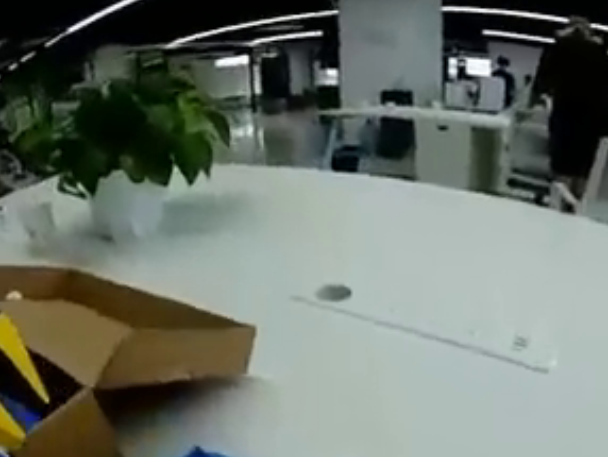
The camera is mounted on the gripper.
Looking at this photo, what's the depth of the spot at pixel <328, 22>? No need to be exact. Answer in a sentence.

The image puts the spot at pixel <328, 22> at a depth of 5.8 m.

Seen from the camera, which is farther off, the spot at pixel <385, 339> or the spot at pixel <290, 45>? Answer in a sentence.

Between the spot at pixel <385, 339> and the spot at pixel <290, 45>, the greater distance from the camera belongs to the spot at pixel <290, 45>.

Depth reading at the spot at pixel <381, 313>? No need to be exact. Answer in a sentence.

As far as I can tell, the spot at pixel <381, 313> is 0.5 m from the camera.

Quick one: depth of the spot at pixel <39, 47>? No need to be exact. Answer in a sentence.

From the viewpoint of this photo, the spot at pixel <39, 47> is 5.4 m away.

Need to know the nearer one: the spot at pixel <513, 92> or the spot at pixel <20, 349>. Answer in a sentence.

Of the spot at pixel <513, 92> and the spot at pixel <20, 349>, the shallower in depth is the spot at pixel <20, 349>.

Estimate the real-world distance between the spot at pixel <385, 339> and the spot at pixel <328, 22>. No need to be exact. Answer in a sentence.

The distance from the spot at pixel <385, 339> to the spot at pixel <328, 22> is 6.1 m.

